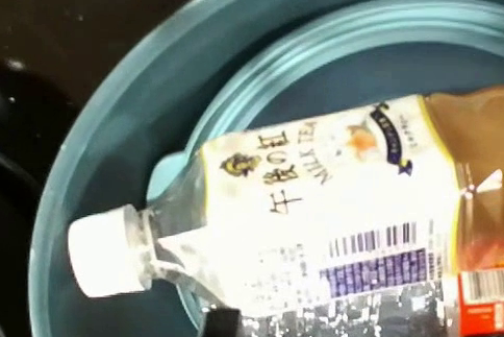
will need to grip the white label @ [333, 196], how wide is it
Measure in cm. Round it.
9cm.
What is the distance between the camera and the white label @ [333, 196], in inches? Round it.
10in.
